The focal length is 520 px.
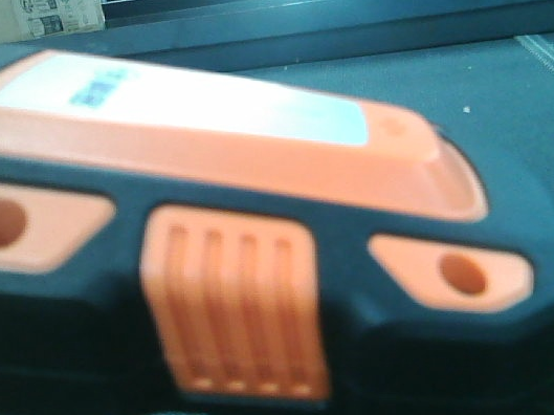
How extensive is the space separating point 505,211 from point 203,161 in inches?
1.57

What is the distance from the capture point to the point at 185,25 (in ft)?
2.280

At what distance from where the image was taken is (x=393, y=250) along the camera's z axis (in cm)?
6.2

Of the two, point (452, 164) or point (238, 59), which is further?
point (238, 59)

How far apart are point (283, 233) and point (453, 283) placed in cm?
2.1

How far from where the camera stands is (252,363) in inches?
2.55

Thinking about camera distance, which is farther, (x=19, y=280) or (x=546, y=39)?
(x=546, y=39)

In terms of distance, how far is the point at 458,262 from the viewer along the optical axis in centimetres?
6.2

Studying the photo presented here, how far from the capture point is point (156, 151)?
70 millimetres

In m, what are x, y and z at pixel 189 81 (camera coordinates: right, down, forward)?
(-0.015, -0.022, 0.088)

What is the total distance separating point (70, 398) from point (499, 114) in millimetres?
470

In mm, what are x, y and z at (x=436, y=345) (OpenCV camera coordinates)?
(17, 15, 57)

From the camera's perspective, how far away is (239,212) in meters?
0.066

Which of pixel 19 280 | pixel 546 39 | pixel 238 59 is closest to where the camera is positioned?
pixel 19 280

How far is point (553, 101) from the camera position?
467 mm

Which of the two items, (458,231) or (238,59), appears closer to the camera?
(458,231)

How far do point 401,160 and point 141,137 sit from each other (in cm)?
3.6

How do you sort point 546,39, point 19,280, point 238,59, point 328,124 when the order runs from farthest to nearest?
1. point 238,59
2. point 546,39
3. point 328,124
4. point 19,280

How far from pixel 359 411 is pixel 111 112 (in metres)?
0.052

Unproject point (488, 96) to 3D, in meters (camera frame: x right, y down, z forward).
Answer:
(0.208, -0.109, 0.501)

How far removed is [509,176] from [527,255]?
0.015 metres

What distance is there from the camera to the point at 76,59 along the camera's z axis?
0.296 ft

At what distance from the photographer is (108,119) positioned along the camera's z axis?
0.241ft
